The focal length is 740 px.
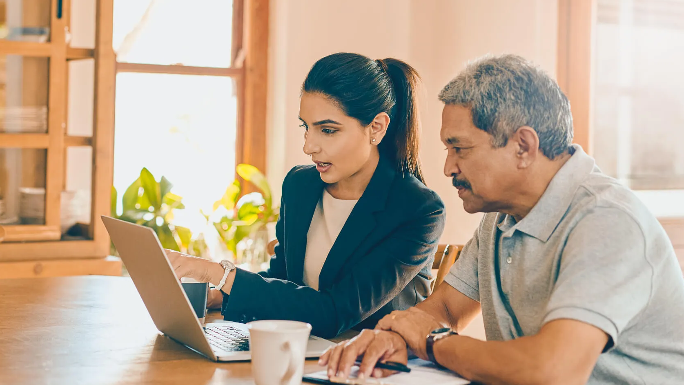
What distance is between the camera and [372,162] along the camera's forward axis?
71.7 inches

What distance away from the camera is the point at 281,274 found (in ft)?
6.37

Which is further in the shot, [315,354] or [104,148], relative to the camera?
[104,148]

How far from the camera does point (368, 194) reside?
1.70 metres

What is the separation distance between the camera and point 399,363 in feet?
3.65

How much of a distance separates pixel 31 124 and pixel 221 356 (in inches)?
82.8

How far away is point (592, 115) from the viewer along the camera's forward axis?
2.99m

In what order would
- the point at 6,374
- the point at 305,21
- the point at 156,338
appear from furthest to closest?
the point at 305,21
the point at 156,338
the point at 6,374

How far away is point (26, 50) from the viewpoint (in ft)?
9.40

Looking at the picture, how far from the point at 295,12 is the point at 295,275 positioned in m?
2.14

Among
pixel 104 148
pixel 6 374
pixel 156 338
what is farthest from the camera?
pixel 104 148

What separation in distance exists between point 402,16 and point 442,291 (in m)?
2.60

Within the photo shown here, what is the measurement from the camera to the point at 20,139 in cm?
287

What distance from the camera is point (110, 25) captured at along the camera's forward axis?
295cm

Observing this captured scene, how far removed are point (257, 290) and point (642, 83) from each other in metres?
2.07

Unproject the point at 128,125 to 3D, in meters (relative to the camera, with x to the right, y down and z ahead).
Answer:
(-1.07, -0.34, 3.70)

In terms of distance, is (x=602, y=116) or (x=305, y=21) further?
(x=305, y=21)

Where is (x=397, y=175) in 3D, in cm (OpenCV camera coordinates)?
(13, -4, 178)

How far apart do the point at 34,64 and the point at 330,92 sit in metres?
1.68

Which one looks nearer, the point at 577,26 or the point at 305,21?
the point at 577,26

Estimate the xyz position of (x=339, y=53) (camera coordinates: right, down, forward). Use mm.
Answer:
(-5, -326, 1751)

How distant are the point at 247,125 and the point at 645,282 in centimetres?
301

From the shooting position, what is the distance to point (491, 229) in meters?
1.44
